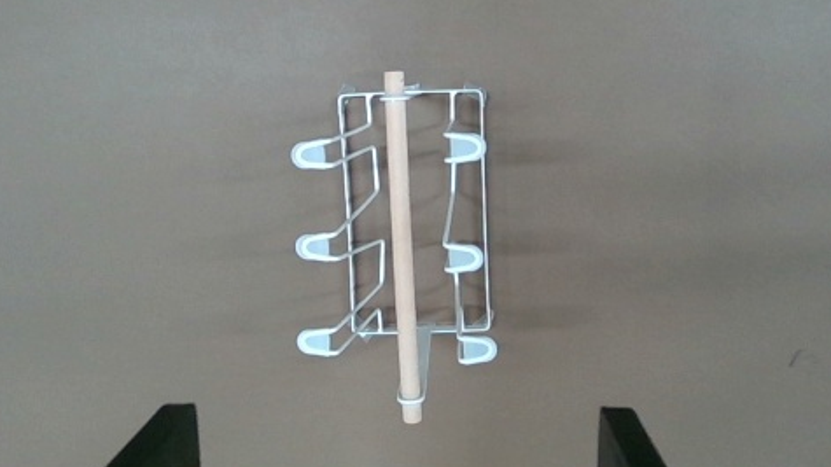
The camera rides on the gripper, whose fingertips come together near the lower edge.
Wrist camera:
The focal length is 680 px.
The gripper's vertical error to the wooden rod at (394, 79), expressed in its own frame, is 11.1 centimetres up.
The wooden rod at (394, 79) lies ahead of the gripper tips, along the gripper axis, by 29.6 centimetres.
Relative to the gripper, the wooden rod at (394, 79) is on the left.
